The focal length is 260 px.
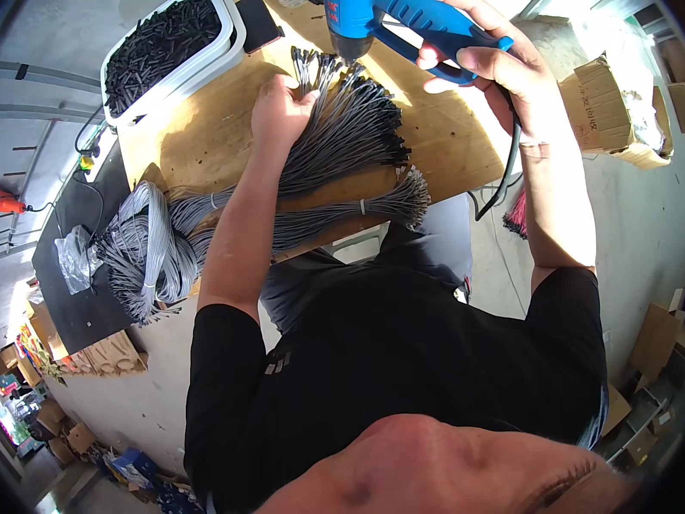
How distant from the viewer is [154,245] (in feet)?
1.318

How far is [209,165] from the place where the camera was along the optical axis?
0.436 m

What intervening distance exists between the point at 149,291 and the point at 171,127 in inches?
13.89

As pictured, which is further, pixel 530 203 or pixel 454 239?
pixel 454 239

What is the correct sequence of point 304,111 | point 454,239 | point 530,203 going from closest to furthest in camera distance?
point 530,203 < point 304,111 < point 454,239

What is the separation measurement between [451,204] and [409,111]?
0.205m

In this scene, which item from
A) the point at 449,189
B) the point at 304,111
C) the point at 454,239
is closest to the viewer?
the point at 304,111

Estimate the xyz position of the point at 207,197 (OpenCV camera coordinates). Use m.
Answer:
(-0.252, -0.108, 0.436)

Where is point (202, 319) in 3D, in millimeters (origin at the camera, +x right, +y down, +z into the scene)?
(-185, 85, 307)

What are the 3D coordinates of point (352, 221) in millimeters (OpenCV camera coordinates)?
(17, -60, 442)

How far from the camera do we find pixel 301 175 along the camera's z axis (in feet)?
1.390

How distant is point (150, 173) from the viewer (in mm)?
443

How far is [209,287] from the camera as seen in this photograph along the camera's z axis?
1.059ft

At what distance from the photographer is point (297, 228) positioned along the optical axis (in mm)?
441

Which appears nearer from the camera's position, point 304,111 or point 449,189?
point 304,111

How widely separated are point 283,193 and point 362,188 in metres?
0.137

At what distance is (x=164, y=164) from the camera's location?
0.439 metres

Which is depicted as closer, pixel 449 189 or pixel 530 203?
pixel 530 203

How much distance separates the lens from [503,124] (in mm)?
196

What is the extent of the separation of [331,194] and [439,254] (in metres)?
0.246

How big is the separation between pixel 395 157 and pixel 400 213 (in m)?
0.093

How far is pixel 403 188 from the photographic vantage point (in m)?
0.406

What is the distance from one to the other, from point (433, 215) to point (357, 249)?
674 mm
